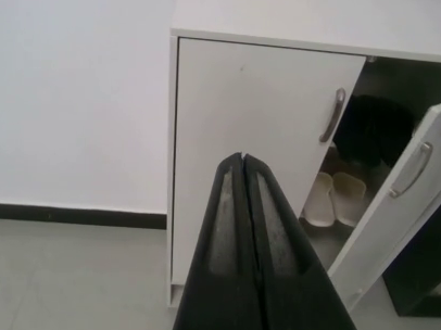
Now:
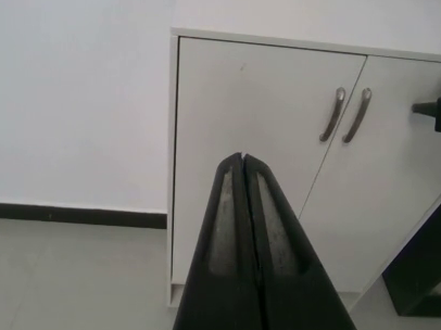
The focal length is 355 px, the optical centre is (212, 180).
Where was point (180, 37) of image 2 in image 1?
[180, 38]
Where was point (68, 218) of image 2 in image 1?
[68, 219]
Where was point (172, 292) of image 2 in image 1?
[171, 293]
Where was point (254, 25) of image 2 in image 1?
[254, 25]
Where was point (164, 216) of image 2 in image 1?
[164, 216]
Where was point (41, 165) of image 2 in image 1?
[41, 166]
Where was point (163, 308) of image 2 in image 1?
[163, 309]
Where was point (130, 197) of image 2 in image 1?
[130, 197]
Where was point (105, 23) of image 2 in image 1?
[105, 23]
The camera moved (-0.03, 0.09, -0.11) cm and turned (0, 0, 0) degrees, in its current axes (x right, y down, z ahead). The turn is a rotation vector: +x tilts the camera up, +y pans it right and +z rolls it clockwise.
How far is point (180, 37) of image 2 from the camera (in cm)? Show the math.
Match in image 1: (180, 38)
Lens distortion: small
Corrected for the turn = (180, 38) rotated by (0, 0, 0) degrees = (180, 38)
Parallax in y = 38 − 37 = 1 px, too small to triangulate
Depth by eye ≈ 44.8 cm
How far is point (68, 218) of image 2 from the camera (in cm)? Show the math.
Match in image 1: (68, 219)
Lens distortion: small
Corrected for the turn = (68, 219) rotated by (0, 0, 0) degrees = (68, 219)
Parallax in y = 219 − 218 = 1 px, too small to triangulate
Depth by eye ≈ 117.1 cm
